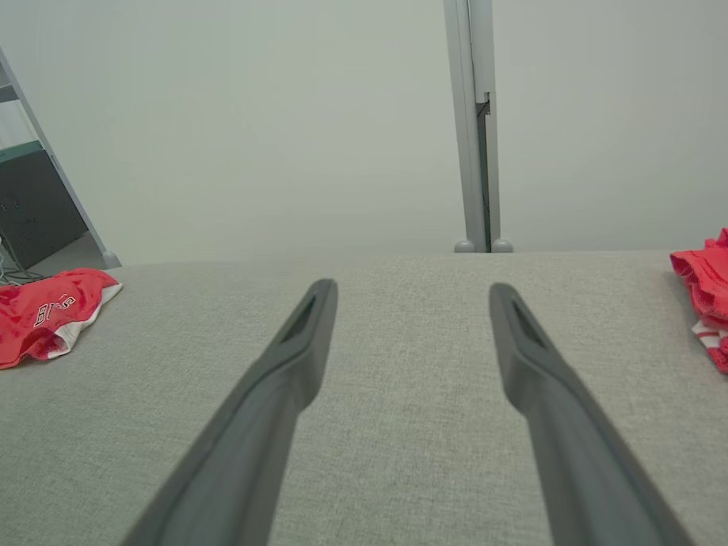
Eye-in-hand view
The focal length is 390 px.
What's the range from the camera to the spot at pixel <451, 70>? No need to be exact.
approx. 580 millimetres
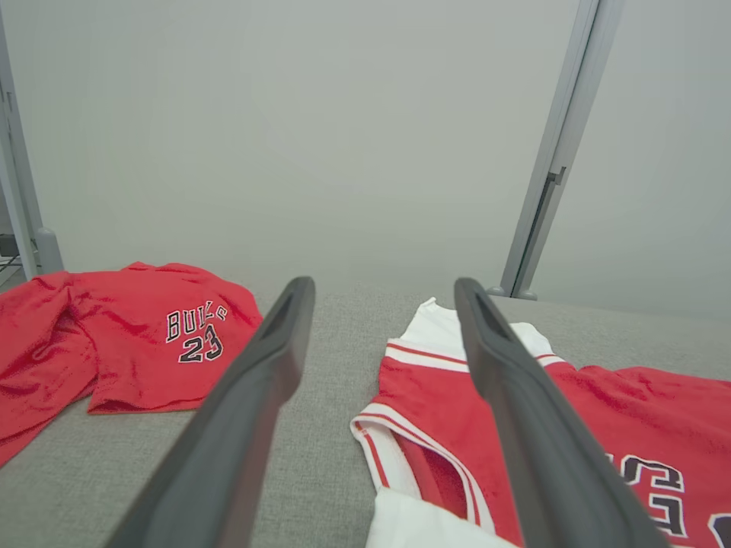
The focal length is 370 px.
What's the range from the camera to the spot at pixel <145, 223>? No need to be exact.
approx. 785 millimetres
